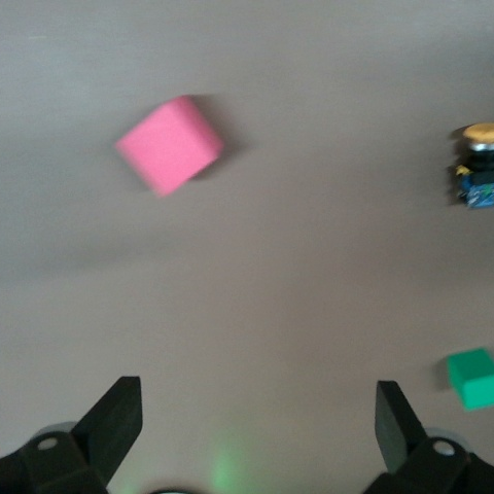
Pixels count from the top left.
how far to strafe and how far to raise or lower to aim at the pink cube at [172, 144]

Left by 0.084 metres, up by 0.137 metres.

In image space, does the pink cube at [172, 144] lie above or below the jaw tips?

Above.

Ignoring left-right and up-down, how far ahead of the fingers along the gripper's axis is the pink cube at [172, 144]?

Approx. 0.183 metres.

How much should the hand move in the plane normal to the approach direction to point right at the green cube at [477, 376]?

Right by 0.247 metres, down by 0.119 metres.

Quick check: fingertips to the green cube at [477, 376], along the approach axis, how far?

Approx. 0.315 metres.

